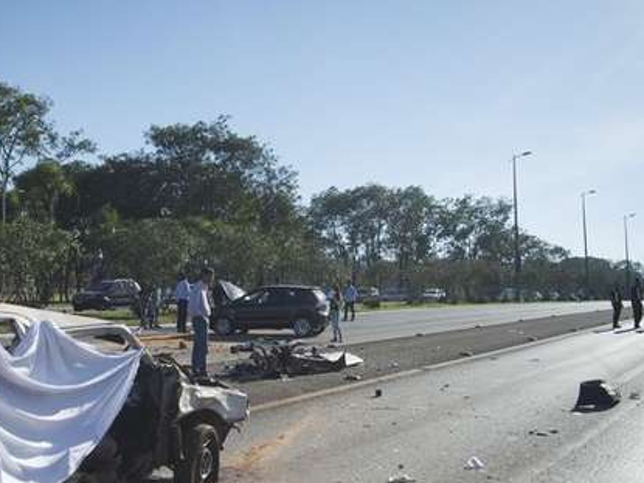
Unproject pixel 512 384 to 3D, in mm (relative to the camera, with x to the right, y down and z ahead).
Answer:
(3398, 2563, 14912)

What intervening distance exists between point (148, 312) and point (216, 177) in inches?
1516

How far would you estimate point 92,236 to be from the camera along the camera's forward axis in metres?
48.1

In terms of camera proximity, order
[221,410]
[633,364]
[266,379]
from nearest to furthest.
1. [221,410]
2. [266,379]
3. [633,364]

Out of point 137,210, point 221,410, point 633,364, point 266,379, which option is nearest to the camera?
point 221,410

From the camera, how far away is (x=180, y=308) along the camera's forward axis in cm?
2556

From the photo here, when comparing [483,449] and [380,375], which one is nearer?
[483,449]

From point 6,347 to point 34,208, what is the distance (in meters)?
50.6

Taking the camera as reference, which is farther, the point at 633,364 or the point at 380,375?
the point at 633,364

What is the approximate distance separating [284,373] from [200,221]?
35735 millimetres

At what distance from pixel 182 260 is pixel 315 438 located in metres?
30.5

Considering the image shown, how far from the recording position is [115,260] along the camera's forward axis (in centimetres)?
3939

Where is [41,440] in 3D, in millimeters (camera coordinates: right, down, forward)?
(-1778, 1259, 5024)

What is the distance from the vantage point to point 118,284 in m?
39.6

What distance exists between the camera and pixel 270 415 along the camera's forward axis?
10.9m

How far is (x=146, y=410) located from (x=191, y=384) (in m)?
0.60

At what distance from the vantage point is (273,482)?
7.16m

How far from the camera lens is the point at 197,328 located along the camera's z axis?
14.3m

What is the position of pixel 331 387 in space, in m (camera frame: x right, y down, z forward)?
(0.15, 2.47, 13.80)

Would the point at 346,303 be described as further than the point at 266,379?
Yes

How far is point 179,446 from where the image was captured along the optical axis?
6.38 metres

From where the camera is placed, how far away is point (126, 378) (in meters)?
5.94

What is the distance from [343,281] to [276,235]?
7826mm
